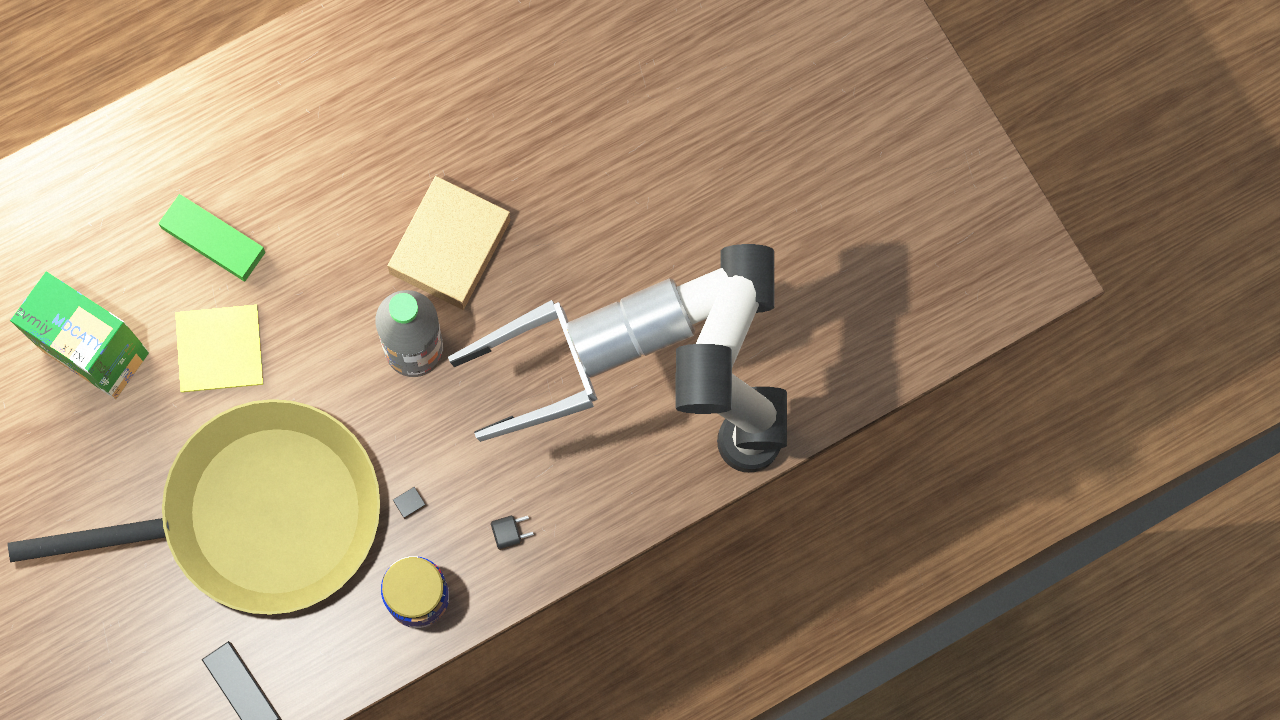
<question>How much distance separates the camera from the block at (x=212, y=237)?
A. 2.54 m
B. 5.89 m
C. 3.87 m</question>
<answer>A.</answer>
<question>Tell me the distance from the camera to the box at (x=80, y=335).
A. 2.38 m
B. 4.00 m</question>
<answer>A.</answer>
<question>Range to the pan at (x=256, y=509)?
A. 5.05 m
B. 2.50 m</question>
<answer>B.</answer>
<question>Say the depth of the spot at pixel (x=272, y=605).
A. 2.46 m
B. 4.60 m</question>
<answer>A.</answer>
